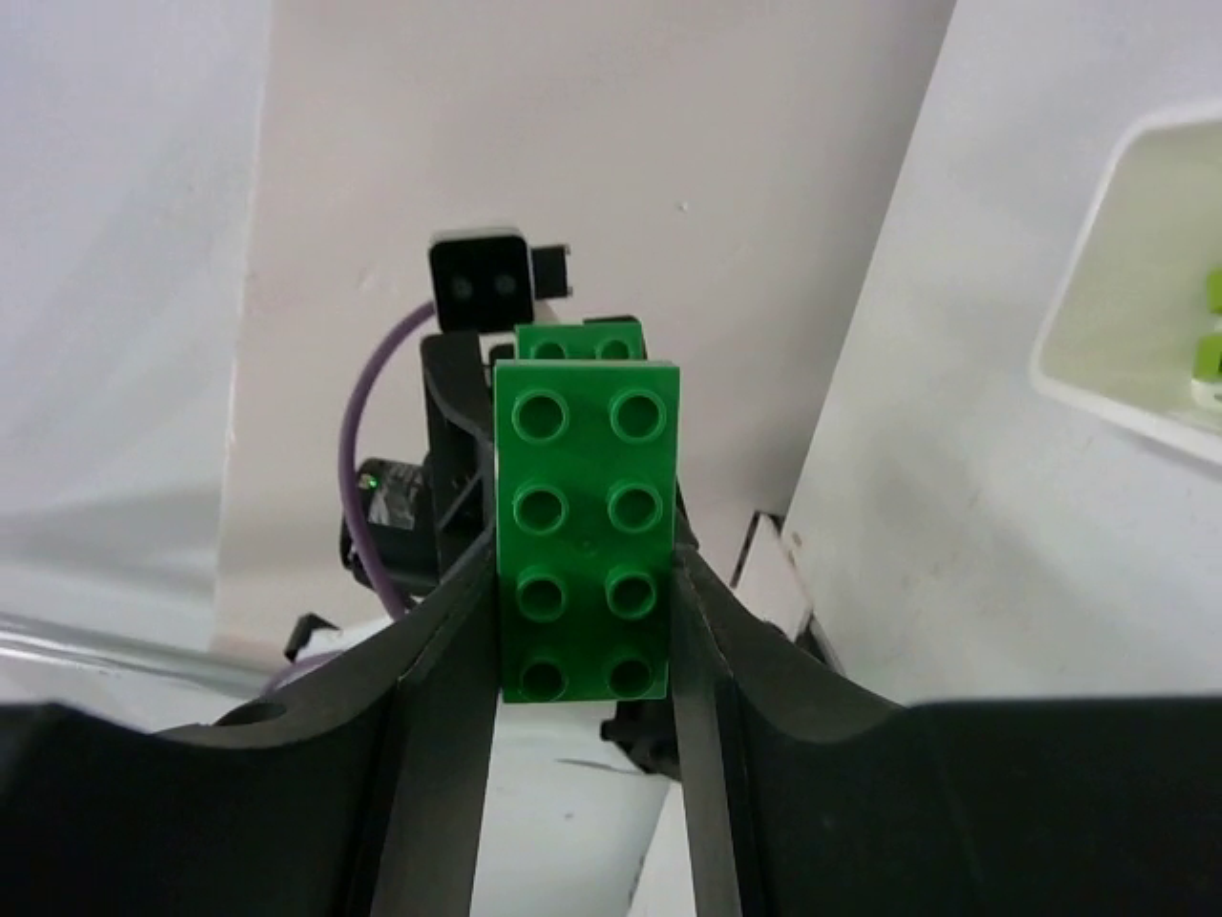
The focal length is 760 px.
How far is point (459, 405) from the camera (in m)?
0.252
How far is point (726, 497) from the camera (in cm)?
79.5
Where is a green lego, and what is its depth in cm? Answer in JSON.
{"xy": [587, 428], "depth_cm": 12.6}
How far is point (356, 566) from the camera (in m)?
0.367
